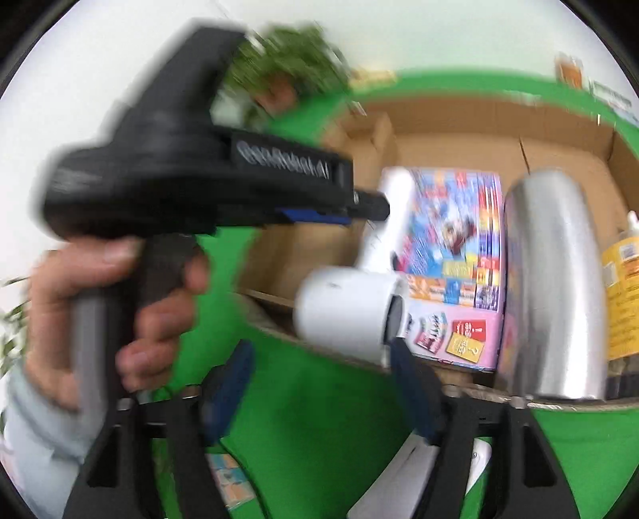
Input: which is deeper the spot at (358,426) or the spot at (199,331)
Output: That would be the spot at (199,331).
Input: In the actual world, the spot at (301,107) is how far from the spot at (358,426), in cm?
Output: About 71.0 cm apart.
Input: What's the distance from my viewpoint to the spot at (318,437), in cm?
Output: It's 14.7 cm away.
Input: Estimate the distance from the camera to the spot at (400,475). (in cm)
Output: 8.9 cm, roughly.
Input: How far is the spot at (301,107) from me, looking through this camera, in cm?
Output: Roughly 56.6 cm.
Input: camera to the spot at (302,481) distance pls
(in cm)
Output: Around 13.1 cm.
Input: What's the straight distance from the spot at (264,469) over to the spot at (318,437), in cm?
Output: Around 5.8 cm.
